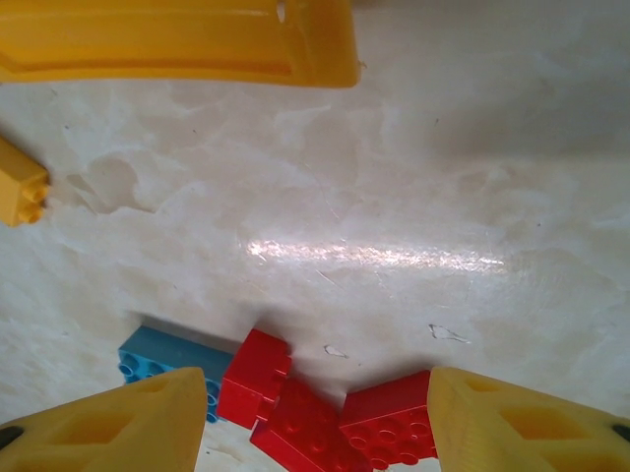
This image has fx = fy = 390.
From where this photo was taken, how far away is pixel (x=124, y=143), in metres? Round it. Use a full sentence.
Looking through the camera, pixel (x=124, y=143) is about 0.16 metres away.
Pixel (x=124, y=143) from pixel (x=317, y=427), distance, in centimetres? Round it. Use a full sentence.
The 3D distance between pixel (x=124, y=143) and pixel (x=317, y=427) comes to 16 centimetres.
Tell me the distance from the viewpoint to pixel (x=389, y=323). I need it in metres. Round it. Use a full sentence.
Looking through the camera, pixel (x=389, y=323) is about 0.17 metres away.
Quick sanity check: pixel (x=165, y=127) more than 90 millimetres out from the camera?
Yep.
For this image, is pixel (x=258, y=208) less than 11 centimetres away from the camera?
Nope.
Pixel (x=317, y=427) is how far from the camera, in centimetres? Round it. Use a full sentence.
Pixel (x=317, y=427) sits 19 centimetres from the camera.
